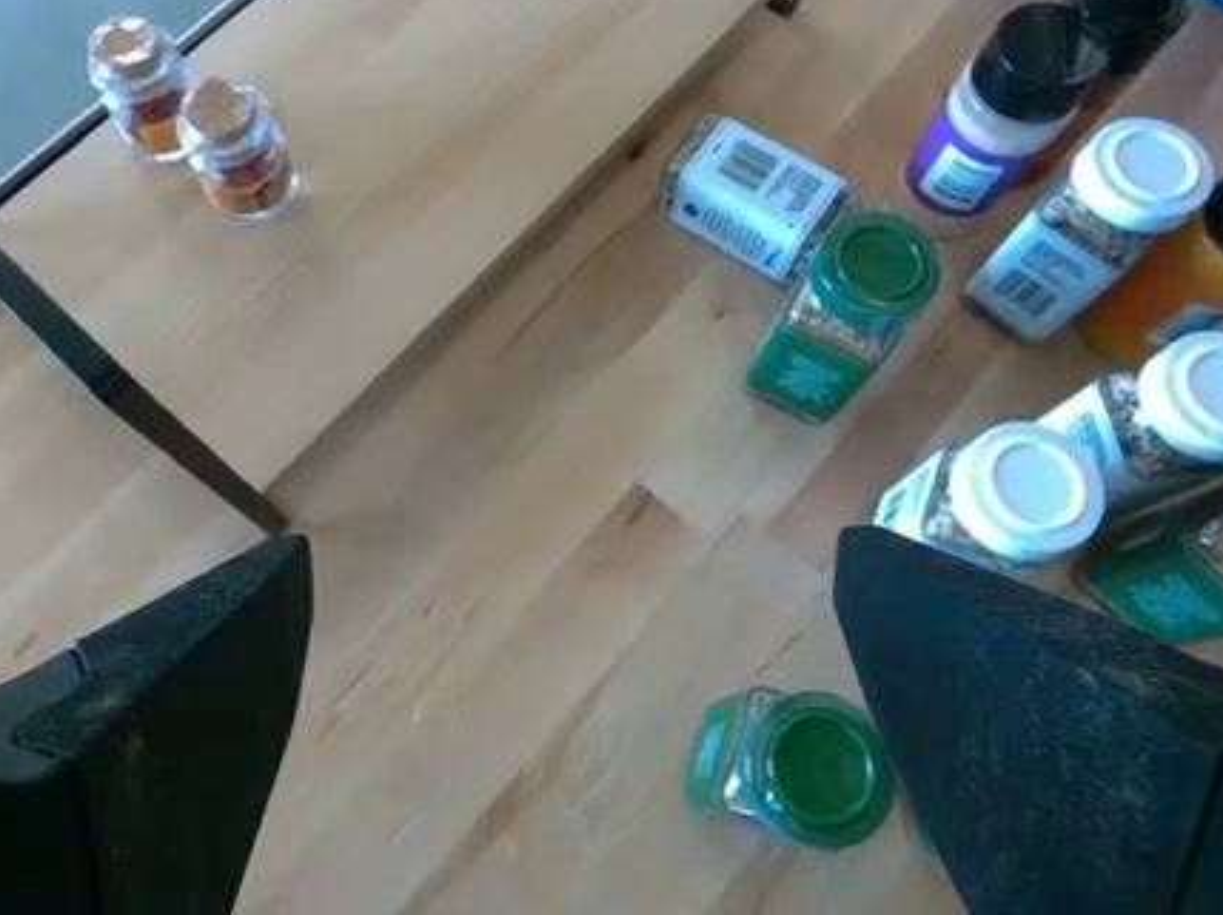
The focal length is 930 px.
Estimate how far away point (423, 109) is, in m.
0.447
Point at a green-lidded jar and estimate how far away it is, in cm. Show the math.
Position in the image: (868, 286)
Edge pixels: (797, 288), (893, 345)
Apparent span = sqrt((893 - 797)^2 + (345 - 288)^2) = 112 px
True span ≈ 4.1 cm
Depth = focal length * true span / apparent span = 930 * 4.1 / 112 = 34.0 cm
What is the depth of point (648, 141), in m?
0.491
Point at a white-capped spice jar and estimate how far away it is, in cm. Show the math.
Position in the image: (1173, 420)
Edge pixels: (1148, 364), (1204, 480)
Apparent span = sqrt((1204 - 1148)^2 + (480 - 364)^2) = 129 px
True span ≈ 4.5 cm
Depth = focal length * true span / apparent span = 930 * 4.5 / 129 = 32.4 cm
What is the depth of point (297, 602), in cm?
10.1
